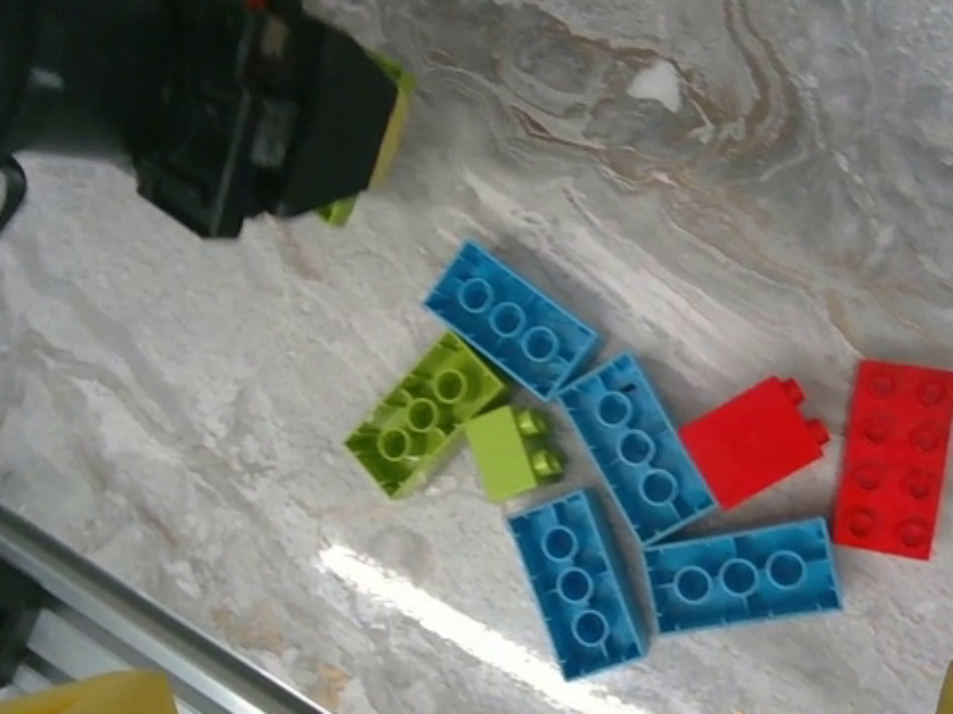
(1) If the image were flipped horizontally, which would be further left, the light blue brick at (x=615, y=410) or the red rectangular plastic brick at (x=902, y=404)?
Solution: The red rectangular plastic brick
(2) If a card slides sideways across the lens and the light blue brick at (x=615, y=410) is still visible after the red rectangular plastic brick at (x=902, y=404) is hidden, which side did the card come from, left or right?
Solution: Right
